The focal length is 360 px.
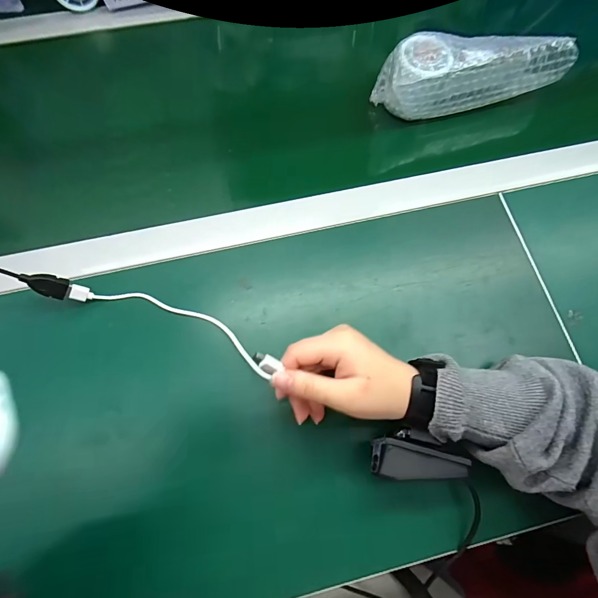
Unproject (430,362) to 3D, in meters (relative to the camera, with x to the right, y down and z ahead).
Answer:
(0.102, 0.049, 0.277)

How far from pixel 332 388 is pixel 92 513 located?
0.328m

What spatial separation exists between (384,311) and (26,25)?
571 mm

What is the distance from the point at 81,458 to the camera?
1.283 ft

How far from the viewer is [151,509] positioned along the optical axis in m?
0.421

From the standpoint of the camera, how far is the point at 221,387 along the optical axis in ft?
1.626

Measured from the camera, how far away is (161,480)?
437 millimetres

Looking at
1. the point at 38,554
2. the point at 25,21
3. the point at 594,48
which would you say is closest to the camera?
the point at 38,554

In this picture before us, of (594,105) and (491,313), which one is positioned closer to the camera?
(491,313)

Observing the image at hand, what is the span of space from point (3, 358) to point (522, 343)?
0.504 meters

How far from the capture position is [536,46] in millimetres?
375

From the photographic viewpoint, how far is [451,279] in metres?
0.350

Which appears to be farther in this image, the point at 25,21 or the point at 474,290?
the point at 25,21

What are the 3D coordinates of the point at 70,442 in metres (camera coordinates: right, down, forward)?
(-0.247, 0.155, 0.386)

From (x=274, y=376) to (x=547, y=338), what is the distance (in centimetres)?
26.5

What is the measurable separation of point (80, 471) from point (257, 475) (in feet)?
0.674

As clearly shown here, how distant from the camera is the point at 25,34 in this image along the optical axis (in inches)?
18.05

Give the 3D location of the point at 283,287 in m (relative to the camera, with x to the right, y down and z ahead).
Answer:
(-0.015, -0.011, 0.354)

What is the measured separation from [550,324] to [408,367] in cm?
17.5

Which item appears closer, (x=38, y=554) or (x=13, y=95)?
(x=38, y=554)

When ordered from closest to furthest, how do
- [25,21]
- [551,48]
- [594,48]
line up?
[551,48] → [25,21] → [594,48]

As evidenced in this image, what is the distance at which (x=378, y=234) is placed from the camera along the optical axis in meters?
0.362

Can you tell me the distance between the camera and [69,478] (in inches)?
14.90
